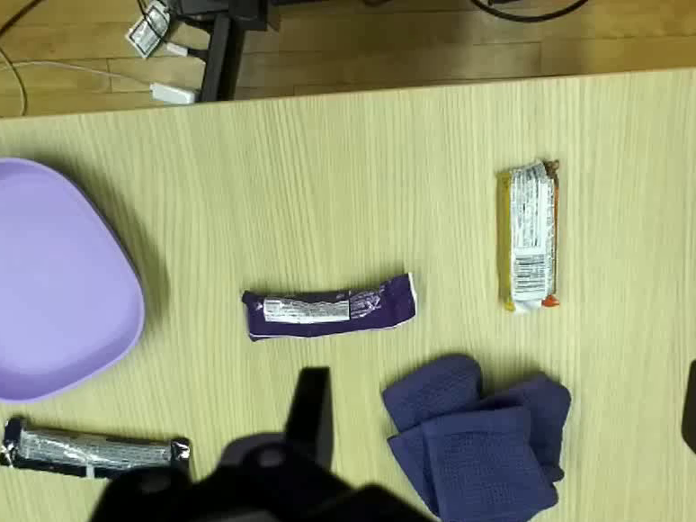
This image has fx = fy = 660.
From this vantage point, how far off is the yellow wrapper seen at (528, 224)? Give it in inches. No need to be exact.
21 inches.
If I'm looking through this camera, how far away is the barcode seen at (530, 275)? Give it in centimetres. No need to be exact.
54 centimetres.
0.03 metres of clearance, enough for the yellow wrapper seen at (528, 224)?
No.
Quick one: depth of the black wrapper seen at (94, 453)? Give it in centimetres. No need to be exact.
58 centimetres.
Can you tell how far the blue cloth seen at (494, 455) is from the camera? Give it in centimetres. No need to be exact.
54 centimetres.
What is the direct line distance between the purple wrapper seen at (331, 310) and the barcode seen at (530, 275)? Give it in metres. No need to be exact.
0.17 metres.
